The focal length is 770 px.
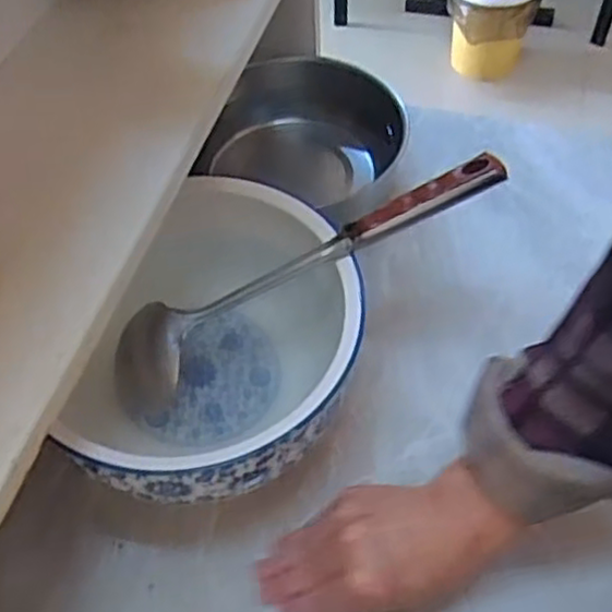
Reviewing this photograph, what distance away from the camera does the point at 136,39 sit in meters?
0.592

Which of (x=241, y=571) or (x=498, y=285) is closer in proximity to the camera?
(x=241, y=571)

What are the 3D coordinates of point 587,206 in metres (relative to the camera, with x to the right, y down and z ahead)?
(0.268, -0.095, 0.751)

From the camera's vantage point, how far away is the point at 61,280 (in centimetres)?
46.0

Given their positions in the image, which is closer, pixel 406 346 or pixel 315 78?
pixel 406 346

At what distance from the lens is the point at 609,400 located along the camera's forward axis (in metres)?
0.446

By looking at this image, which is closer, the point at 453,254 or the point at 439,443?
the point at 439,443

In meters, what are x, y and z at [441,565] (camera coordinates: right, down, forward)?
(0.083, 0.160, 0.486)

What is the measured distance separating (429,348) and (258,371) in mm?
148

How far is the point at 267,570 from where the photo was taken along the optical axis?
549 millimetres

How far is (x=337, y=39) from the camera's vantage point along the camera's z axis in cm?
250.8

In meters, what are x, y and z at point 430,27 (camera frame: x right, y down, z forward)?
(0.413, -0.929, 2.574)

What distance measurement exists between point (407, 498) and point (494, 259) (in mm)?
299

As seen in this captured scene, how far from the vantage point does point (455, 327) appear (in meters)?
0.669

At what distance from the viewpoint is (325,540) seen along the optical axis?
50.7 cm

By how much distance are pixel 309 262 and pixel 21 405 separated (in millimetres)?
245

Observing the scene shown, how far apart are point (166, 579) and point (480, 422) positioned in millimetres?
254

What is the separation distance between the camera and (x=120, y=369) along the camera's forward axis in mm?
596

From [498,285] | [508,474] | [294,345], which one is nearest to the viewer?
[508,474]

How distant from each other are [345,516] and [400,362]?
187 mm

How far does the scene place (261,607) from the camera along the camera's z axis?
0.541 m

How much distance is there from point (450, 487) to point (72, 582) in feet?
0.922

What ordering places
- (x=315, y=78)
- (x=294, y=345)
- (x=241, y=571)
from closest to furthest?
(x=241, y=571)
(x=294, y=345)
(x=315, y=78)
